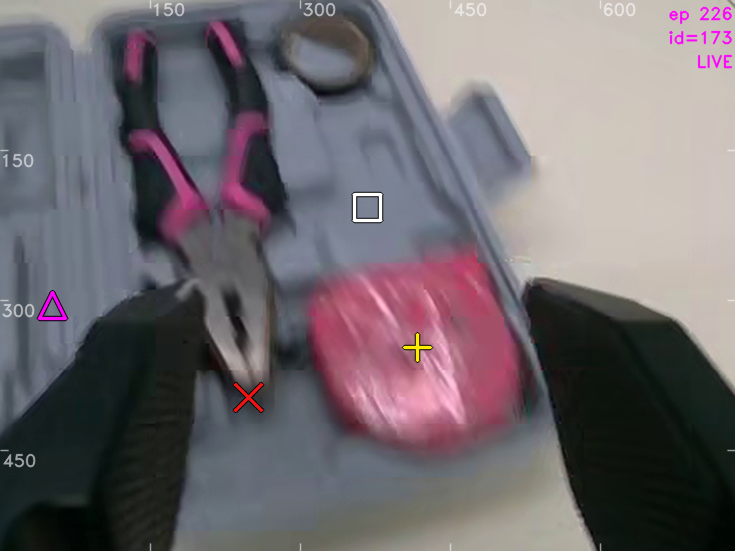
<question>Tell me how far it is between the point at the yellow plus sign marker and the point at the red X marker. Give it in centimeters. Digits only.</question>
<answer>5.0</answer>
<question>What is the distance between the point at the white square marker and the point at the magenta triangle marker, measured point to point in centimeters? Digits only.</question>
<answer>10.7</answer>
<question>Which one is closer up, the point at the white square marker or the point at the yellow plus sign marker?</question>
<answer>point at the yellow plus sign marker</answer>
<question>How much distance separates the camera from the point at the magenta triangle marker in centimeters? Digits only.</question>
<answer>18.4</answer>
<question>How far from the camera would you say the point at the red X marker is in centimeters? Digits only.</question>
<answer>18.7</answer>
